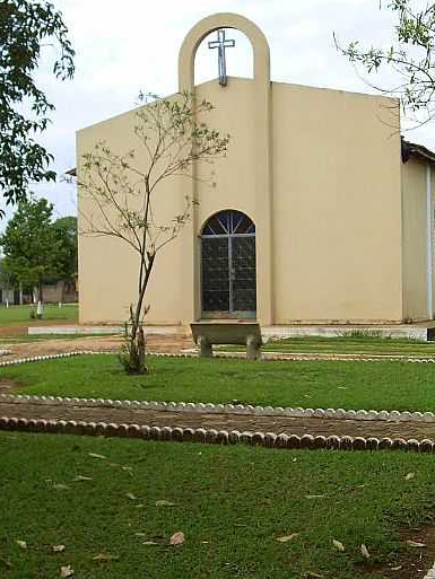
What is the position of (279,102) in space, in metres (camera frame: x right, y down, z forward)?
(1.58, -4.77, 23.95)

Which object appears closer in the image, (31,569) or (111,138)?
(31,569)

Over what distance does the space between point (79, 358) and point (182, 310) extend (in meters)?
8.65

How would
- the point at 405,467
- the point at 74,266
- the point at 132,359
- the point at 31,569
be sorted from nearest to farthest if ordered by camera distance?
the point at 31,569 → the point at 405,467 → the point at 132,359 → the point at 74,266

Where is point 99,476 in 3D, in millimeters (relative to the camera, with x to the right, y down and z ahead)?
(-819, 1308, 6520)

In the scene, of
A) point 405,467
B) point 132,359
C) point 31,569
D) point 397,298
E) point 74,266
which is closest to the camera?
point 31,569

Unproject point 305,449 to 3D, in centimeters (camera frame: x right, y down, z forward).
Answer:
(72, 131, 762)

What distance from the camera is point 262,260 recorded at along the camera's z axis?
23669 millimetres

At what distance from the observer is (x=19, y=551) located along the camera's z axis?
15.7ft

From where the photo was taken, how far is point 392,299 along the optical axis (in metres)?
22.6

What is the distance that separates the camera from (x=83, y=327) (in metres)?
24.7

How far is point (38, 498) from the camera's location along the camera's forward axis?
5.87 m

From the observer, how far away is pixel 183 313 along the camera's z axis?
24.4 meters

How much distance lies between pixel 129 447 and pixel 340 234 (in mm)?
16193

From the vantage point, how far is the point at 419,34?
19.8ft

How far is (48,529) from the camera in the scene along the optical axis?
5.19 m

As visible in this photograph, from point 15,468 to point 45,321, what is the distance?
2740 cm

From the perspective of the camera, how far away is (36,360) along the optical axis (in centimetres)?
1542

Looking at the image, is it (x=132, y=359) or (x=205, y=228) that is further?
(x=205, y=228)

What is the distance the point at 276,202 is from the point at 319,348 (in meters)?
6.76

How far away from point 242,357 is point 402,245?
829 centimetres

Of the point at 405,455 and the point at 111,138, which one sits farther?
the point at 111,138

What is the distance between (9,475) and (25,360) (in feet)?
29.9
